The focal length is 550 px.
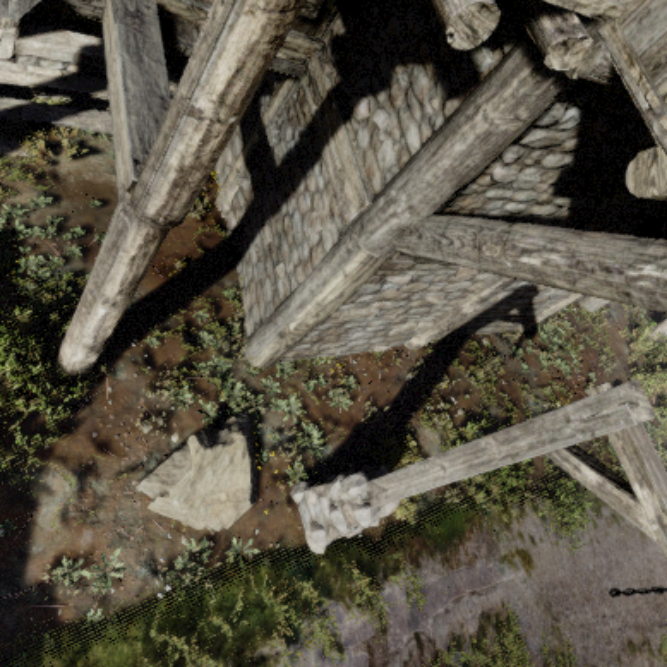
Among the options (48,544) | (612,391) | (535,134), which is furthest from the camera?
(48,544)

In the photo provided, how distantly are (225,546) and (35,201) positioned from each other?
5.35 metres

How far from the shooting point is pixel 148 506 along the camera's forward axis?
699 cm

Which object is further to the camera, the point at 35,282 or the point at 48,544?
the point at 35,282

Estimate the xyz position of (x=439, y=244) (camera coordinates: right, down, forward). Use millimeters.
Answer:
(968, -821, 4802)

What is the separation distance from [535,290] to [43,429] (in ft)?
22.3

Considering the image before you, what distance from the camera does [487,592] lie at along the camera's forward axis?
7887mm

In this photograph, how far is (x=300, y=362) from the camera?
8347 mm

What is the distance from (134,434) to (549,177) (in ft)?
18.7

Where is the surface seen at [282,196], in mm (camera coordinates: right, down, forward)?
(-651, -1825, 7075)

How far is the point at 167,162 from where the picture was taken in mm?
3896

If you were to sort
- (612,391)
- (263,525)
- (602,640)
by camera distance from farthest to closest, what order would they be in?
(602,640), (263,525), (612,391)

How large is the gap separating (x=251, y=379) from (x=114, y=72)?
4.42 meters

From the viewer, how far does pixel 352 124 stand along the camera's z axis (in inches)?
227

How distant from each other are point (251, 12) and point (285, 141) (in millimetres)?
4154

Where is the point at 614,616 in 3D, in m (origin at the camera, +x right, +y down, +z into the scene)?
(4.26, 4.17, 8.56)

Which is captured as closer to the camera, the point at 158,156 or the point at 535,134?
the point at 158,156

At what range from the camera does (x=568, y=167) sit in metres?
5.12

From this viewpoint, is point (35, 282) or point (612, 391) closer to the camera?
point (612, 391)

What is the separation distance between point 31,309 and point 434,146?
18.3ft

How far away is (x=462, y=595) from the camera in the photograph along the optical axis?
774 cm

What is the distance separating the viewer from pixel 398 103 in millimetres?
5058

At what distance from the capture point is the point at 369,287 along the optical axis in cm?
654
